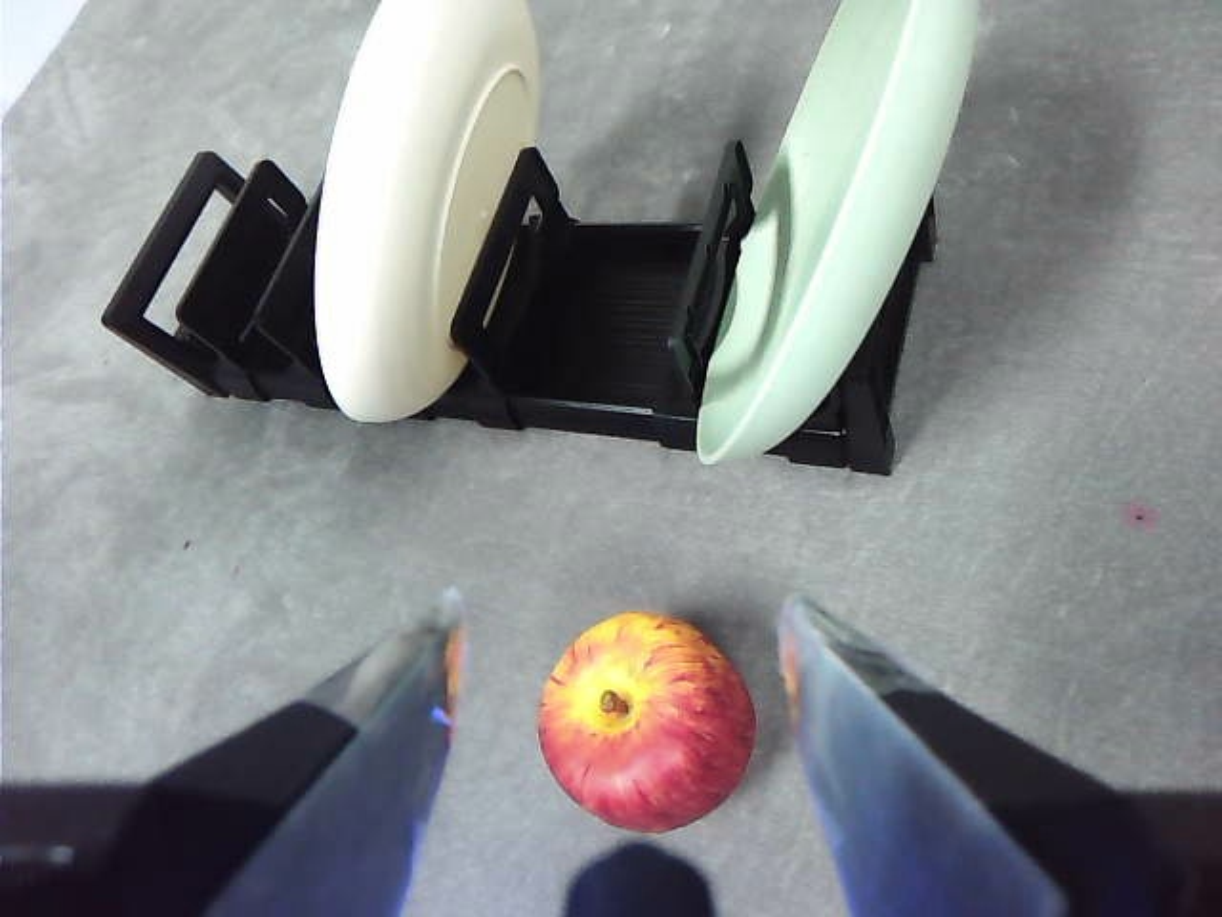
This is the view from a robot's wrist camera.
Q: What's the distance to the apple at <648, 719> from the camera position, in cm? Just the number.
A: 27.4
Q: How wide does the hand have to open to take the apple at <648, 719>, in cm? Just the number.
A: 7.1
